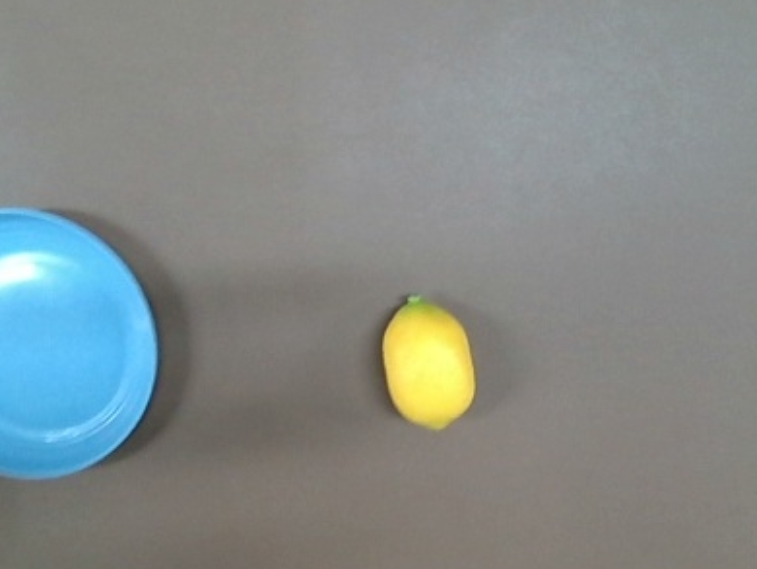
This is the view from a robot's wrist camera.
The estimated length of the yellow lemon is 3.6 inches.
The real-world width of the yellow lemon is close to 2.3 inches.
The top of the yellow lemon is 2.4 inches above the tabletop.
